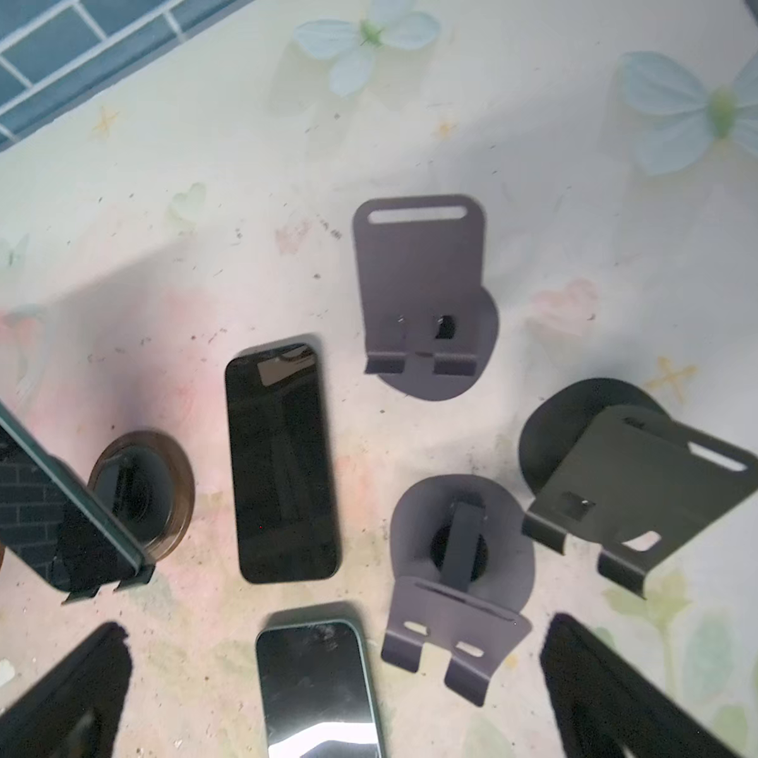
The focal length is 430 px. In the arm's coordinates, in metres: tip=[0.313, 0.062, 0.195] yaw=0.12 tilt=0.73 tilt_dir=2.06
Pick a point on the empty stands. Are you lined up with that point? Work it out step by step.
Empty stands: pixel (422, 289)
Where the gripper would land if it went straight down: (416, 543)
Error right in the image ~ 0.018 m
Error up in the image ~ 0.121 m
Image right, in the arm's axes = (cos(yaw), sin(yaw)) = (cos(0.12), sin(0.12)) = (0.993, 0.120)
Image up, in the arm's axes = (-sin(yaw), cos(yaw)) = (-0.120, 0.993)
Move = error right * image right + error up * image up = 0.018 * (0.993, 0.120) + 0.121 * (-0.120, 0.993) = (0.003, 0.122) m
Goal = tip + move = (0.313, 0.062) + (0.003, 0.122) = (0.316, 0.184) m
Distance to move = sqrt(0.003**2 + 0.122**2) = 0.122 m
Lined up (within 0.02 m)? 0.122 >= 0.02, so no
